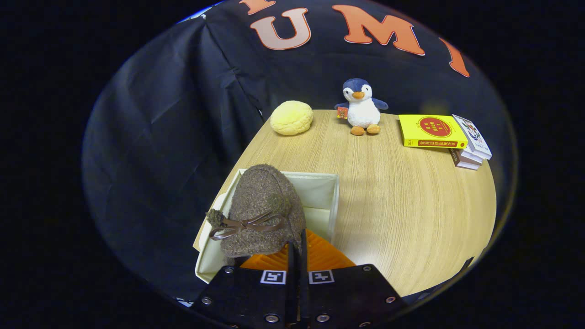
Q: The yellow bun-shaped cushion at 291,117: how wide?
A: About 16 cm
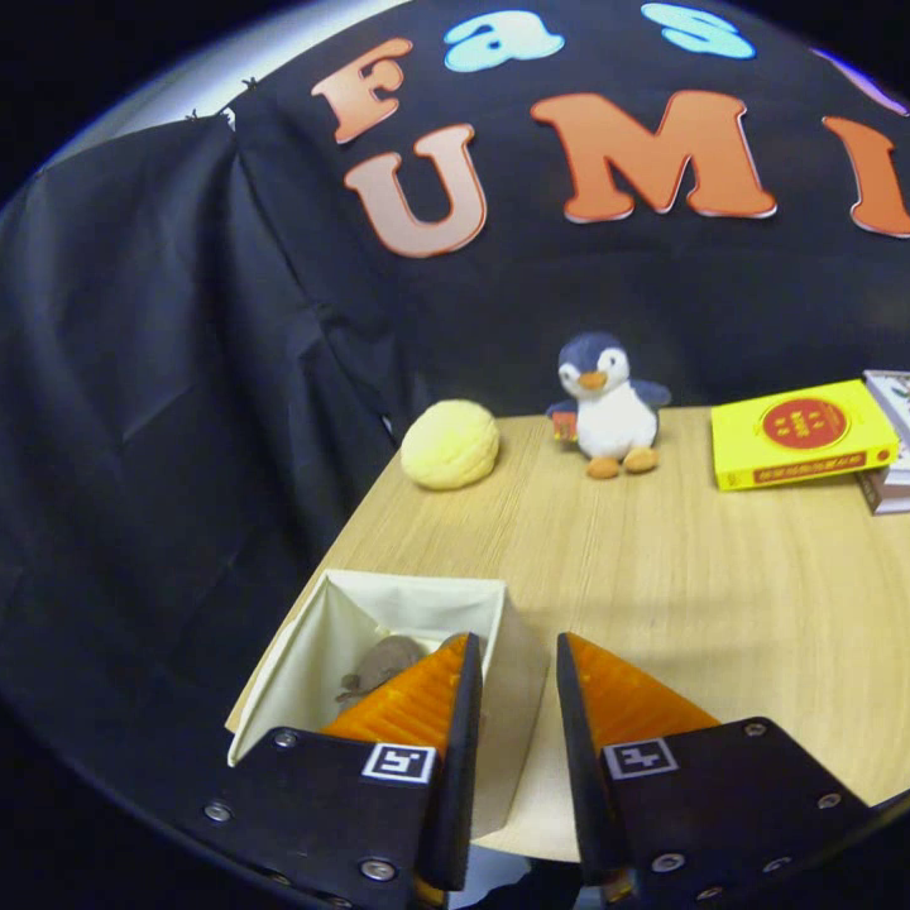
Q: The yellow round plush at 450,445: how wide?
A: About 16 cm
